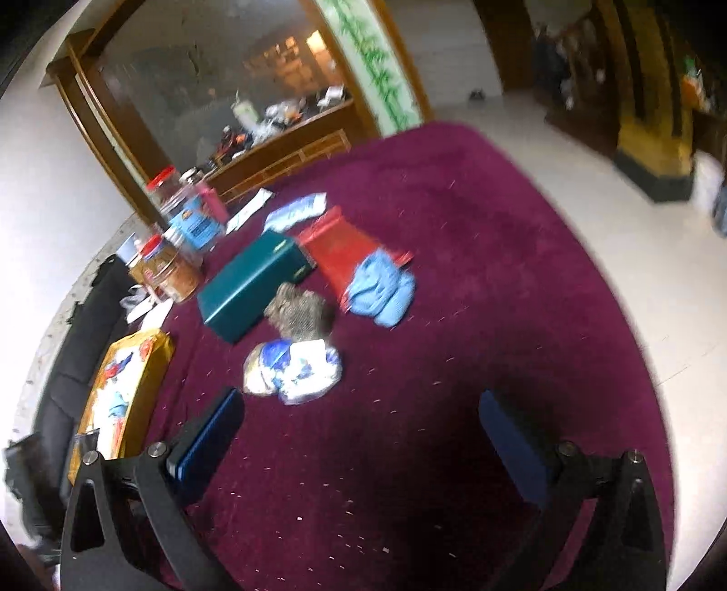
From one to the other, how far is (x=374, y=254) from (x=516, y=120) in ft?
10.60

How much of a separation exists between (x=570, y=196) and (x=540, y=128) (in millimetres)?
1384

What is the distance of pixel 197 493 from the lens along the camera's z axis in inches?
2.39

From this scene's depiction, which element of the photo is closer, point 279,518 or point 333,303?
point 279,518

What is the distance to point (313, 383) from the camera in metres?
0.21

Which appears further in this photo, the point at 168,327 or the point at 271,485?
the point at 168,327

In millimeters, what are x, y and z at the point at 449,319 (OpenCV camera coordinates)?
(72, 11, 224)

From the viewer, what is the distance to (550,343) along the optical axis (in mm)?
171

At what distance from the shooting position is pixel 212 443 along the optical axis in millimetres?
77

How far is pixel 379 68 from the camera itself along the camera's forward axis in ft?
3.00

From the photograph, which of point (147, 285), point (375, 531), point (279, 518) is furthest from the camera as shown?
point (147, 285)

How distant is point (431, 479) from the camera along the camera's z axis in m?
0.15

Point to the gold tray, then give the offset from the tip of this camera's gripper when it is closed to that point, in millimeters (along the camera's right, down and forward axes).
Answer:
(150, 377), offset (-313, 69, 184)

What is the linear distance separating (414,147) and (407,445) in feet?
1.76

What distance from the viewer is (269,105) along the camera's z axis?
1.07 metres

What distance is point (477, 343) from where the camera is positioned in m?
0.20

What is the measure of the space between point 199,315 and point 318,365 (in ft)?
0.99

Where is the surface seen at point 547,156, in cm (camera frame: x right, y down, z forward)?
(141.5, -114.5, 155.8)
